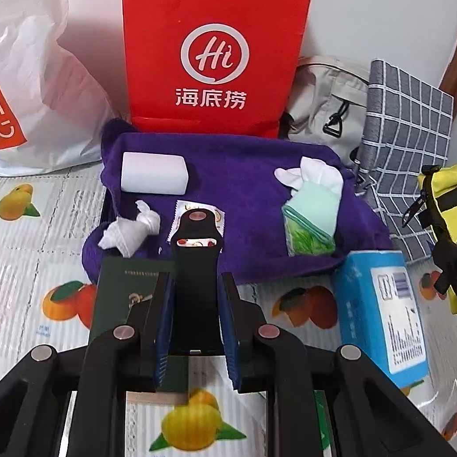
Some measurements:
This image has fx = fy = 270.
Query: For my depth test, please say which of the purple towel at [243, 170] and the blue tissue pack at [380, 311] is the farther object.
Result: The purple towel
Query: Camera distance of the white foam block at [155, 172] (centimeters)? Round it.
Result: Around 32 cm
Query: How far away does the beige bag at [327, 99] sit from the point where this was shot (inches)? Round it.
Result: Around 14 in
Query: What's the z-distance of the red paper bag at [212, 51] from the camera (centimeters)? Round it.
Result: Around 29 cm
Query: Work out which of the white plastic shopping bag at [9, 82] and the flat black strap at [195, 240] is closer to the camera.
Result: The flat black strap
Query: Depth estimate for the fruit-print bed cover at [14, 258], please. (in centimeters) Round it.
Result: Around 27 cm
